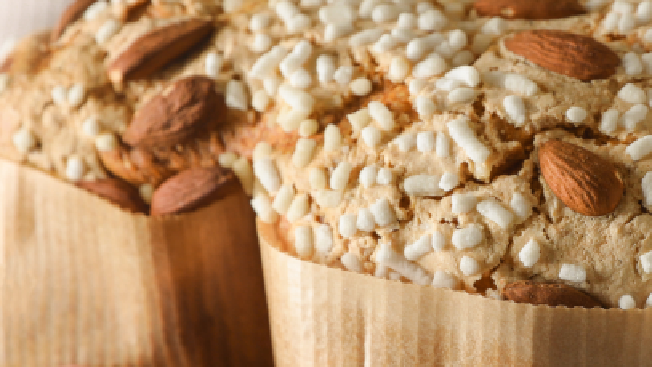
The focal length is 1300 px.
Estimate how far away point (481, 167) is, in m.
0.251
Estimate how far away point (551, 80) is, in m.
0.257
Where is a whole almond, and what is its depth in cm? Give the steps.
Pixel: (564, 53)
Edge pixels: (505, 39), (619, 64)
Size in pixels = sqrt((619 - 505)^2 + (64 - 39)^2) = 117 px
Real size ≈ 2.3 cm
Depth = focal length * real size / size in pixels = 1300 * 2.3 / 117 = 25.6 cm
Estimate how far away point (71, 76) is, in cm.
28.4
